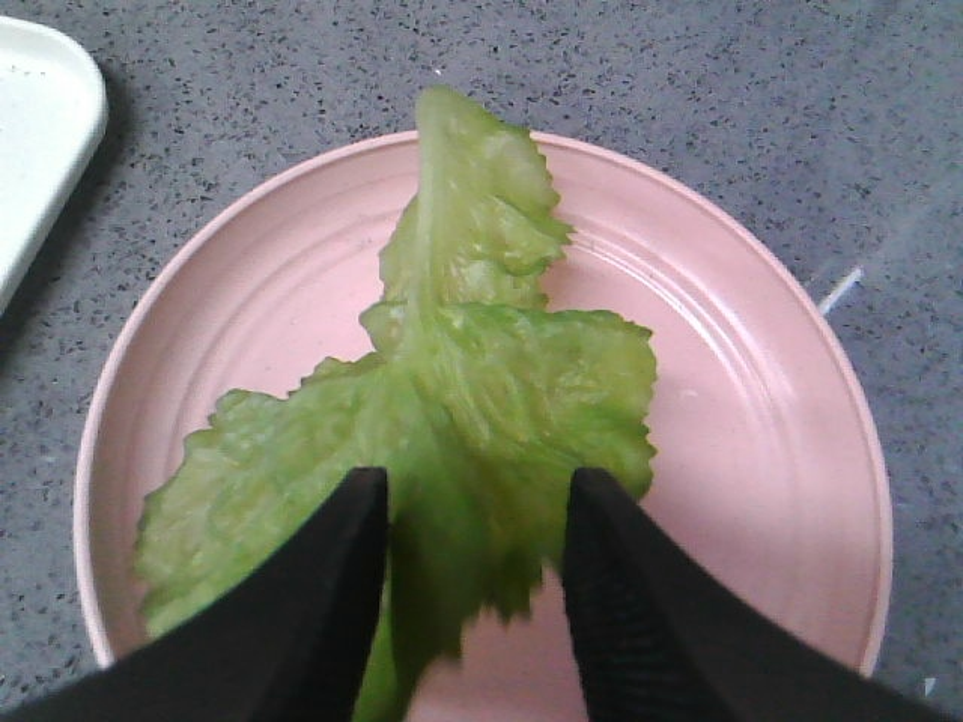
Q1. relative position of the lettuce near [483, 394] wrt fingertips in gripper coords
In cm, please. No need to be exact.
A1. 0 centimetres to the right; 0 centimetres up; 4 centimetres forward

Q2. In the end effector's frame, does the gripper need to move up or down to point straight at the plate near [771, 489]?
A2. down

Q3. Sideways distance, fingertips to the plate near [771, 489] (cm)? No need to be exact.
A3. 8 centimetres to the right

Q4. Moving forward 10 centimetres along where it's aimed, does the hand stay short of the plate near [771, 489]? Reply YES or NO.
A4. NO

